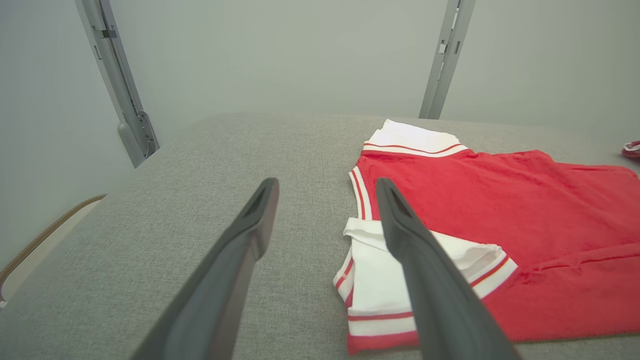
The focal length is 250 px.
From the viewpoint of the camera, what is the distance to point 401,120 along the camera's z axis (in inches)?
19.91

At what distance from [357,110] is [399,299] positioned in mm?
714

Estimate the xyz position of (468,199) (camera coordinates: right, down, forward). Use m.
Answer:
(0.174, 0.032, 0.282)

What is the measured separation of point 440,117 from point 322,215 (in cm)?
74.2

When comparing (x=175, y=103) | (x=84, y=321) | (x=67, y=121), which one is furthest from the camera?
(x=175, y=103)

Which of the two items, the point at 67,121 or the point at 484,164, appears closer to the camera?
the point at 484,164

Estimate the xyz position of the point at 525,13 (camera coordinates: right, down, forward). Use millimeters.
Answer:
(582, -447, 653)

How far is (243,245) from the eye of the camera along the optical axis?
73mm

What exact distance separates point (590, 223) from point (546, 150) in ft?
0.64

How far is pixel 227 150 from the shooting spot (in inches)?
14.93

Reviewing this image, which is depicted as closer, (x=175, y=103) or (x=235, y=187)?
(x=235, y=187)

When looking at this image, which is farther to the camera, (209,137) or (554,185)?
(209,137)

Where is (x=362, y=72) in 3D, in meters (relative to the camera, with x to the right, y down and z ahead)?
(0.133, -0.311, 0.758)

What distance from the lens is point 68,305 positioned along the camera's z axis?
19.0 centimetres

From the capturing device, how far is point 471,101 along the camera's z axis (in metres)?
0.80

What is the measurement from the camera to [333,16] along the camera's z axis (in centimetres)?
67.8

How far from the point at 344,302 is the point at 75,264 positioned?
0.25 m

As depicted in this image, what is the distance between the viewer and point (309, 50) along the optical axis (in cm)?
72.6

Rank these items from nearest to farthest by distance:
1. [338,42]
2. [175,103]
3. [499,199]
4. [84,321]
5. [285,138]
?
[84,321]
[499,199]
[285,138]
[338,42]
[175,103]

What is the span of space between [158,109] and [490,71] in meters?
1.10

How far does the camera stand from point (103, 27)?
66.9cm

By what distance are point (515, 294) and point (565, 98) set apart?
935mm

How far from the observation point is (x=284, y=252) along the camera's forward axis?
9.08 inches
